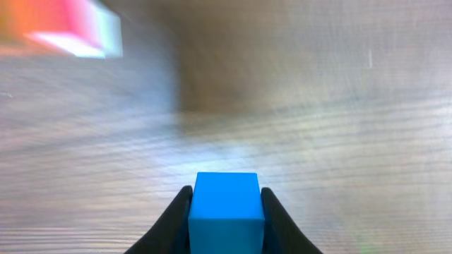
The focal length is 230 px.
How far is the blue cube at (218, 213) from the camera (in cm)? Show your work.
Physical span ≈ 2.5 cm
Opposite edges: (190, 213), (263, 213)
Span in pixels = 263 - 190 = 73 px
Distance from the camera = focal length · physical span / span in pixels = 230 · 2.5 / 73 = 7.9 cm
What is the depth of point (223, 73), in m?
0.161
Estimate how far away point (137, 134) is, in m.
0.176
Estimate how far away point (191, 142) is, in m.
0.179
